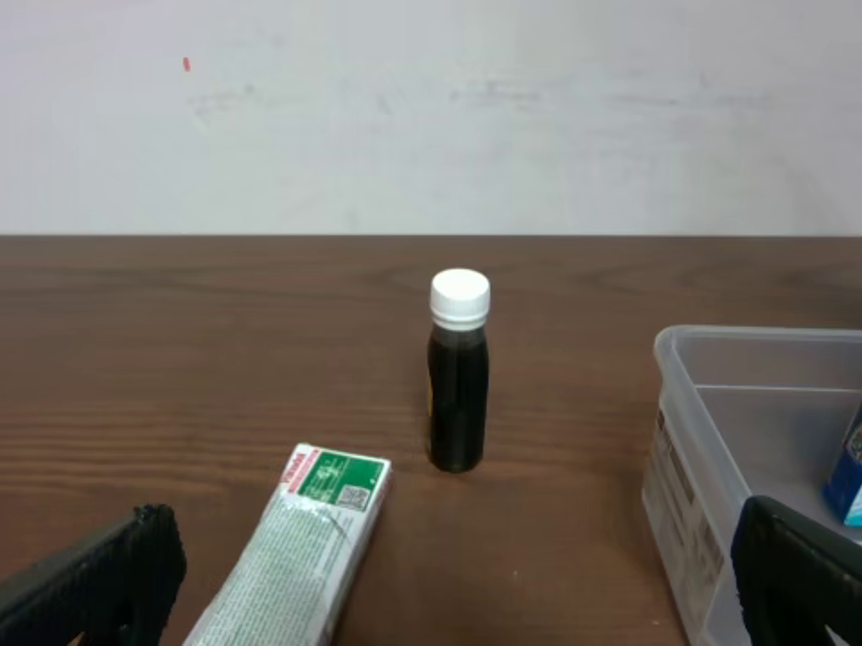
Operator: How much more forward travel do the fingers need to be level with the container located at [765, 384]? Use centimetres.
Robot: 17.8 centimeters
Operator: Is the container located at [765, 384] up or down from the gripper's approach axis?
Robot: Down
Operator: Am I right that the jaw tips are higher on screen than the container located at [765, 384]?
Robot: No
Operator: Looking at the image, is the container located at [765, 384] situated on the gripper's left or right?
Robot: Right
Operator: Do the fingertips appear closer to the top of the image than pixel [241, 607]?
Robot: Yes
